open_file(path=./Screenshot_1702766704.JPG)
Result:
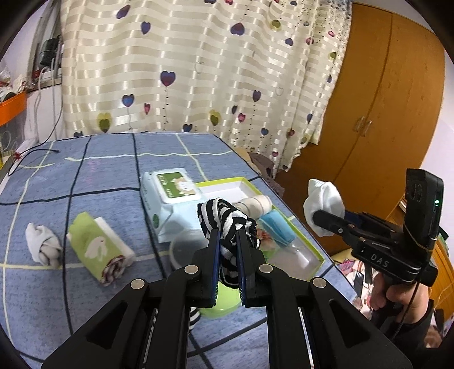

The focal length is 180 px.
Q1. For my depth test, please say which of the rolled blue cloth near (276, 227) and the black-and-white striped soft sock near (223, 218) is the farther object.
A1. The rolled blue cloth.

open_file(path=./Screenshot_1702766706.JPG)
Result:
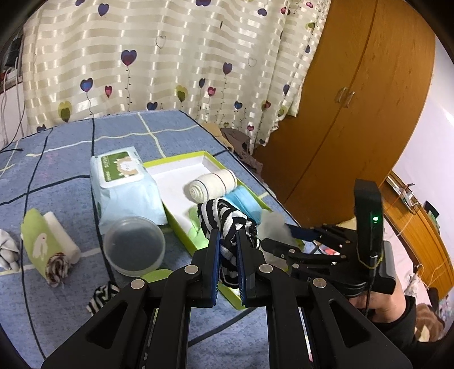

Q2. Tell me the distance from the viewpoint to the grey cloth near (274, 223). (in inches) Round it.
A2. Roughly 10 inches.

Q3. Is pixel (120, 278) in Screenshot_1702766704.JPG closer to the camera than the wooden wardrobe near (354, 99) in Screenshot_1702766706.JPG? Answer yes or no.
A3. Yes.

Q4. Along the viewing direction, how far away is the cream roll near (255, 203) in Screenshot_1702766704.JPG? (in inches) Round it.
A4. Roughly 13 inches.

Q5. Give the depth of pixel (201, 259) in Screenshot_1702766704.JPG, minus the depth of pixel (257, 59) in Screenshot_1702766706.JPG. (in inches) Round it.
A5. -23 inches.

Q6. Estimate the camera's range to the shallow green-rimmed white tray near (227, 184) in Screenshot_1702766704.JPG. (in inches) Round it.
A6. Roughly 17 inches.

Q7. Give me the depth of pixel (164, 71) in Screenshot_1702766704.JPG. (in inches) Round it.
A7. Roughly 21 inches.

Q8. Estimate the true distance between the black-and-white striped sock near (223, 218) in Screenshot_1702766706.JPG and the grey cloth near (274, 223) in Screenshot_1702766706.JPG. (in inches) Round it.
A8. Roughly 6 inches.

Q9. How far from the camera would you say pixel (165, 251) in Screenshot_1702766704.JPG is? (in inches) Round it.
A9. Roughly 10 inches.

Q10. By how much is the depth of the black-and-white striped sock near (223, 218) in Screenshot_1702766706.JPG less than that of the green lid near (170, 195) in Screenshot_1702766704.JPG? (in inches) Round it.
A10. 5 inches.

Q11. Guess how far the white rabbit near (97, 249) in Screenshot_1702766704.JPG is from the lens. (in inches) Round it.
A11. Roughly 7 inches.

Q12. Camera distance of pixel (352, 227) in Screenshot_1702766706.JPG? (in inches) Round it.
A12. Roughly 30 inches.

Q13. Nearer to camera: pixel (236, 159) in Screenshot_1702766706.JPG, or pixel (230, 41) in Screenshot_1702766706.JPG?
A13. Pixel (236, 159) in Screenshot_1702766706.JPG.

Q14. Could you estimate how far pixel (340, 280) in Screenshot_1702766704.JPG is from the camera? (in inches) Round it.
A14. Roughly 11 inches.

